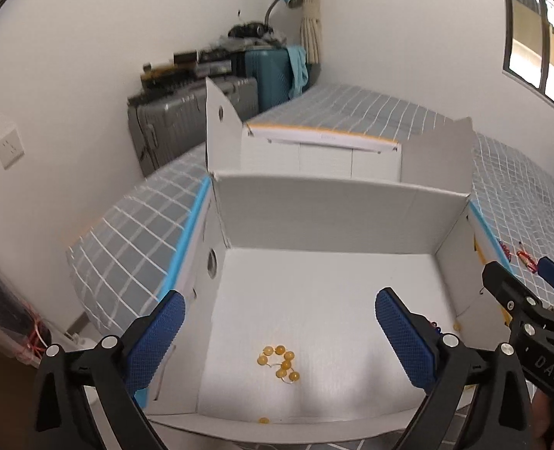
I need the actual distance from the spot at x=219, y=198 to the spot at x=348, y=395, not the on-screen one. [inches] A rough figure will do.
approx. 10 inches
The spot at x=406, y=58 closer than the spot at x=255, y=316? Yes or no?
no
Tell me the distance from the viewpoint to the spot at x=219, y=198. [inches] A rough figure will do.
approx. 10 inches
